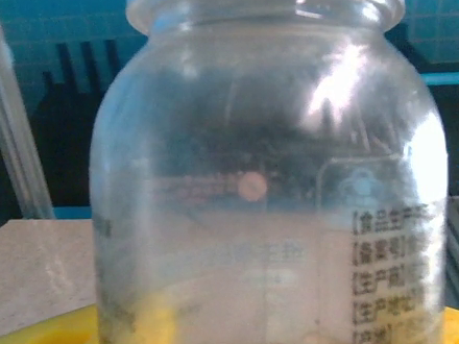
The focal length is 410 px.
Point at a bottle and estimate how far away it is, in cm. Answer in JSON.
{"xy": [270, 163], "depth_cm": 4.7}
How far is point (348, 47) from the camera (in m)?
0.054
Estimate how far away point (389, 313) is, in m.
0.050
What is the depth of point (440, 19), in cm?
59.7
